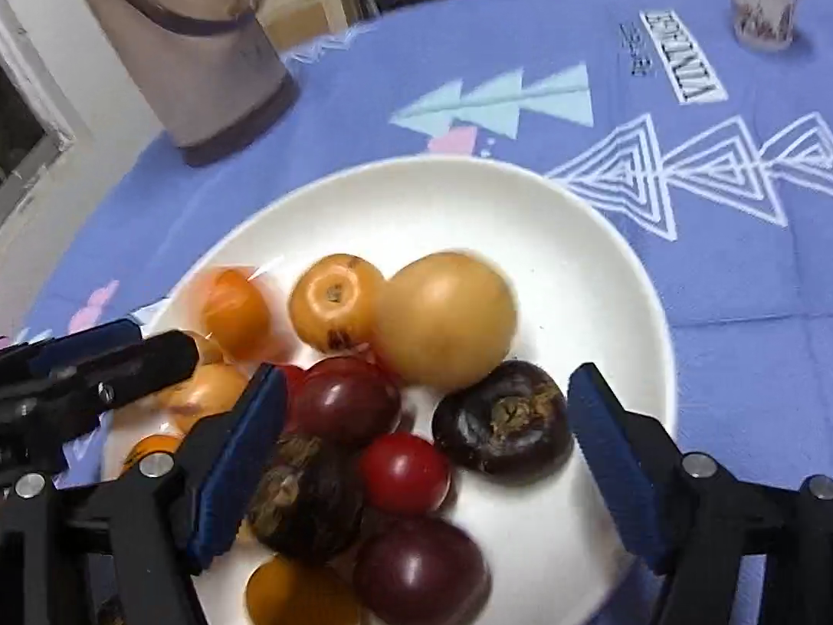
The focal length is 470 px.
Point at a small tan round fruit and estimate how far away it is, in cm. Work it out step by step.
Location: (447, 312)
Opposite edges: (378, 304), (513, 336)
Apparent size = √((513 - 378)² + (336 - 304)²) = 139 px
Real size ≈ 4.6 cm
Depth = focal length × real size / apparent size = 470 × 4.6 / 139 = 15.6 cm
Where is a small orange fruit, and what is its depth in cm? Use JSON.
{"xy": [234, 308], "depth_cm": 19.8}
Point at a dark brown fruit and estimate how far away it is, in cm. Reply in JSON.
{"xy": [506, 425], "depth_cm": 14.4}
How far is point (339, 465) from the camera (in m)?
0.131
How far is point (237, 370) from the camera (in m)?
0.198
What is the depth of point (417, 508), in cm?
13.1
